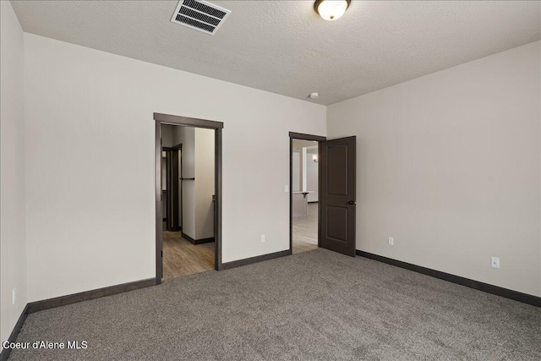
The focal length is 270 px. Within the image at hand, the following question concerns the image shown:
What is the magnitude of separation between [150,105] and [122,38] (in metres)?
0.78

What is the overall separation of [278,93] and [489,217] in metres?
3.37

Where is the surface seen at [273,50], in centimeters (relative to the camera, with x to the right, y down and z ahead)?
(3, -144, 295)

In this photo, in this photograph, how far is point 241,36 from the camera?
2.67 m

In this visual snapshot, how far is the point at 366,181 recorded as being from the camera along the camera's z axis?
14.9 ft

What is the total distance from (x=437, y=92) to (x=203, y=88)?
10.5ft

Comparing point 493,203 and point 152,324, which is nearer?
point 152,324

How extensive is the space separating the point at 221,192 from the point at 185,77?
1.65m

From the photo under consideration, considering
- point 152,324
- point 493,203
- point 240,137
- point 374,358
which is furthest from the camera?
point 240,137

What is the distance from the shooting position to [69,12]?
2295 millimetres

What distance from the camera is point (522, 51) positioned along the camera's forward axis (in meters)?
2.87

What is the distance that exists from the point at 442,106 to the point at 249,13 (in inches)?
110

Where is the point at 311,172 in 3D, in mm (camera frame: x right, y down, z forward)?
(2161, -401, 14016)

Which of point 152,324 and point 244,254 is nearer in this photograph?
point 152,324

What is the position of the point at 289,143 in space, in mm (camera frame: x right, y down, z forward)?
(335, -655, 4680)

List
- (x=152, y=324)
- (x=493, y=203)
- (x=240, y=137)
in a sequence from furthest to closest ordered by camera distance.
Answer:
(x=240, y=137)
(x=493, y=203)
(x=152, y=324)

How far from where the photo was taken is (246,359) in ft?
6.36

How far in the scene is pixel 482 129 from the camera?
3180mm

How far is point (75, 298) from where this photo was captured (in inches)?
111

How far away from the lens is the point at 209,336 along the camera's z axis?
2217 millimetres

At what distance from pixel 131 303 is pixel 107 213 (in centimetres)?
102

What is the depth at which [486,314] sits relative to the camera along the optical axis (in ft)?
8.57

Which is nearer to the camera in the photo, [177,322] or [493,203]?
[177,322]
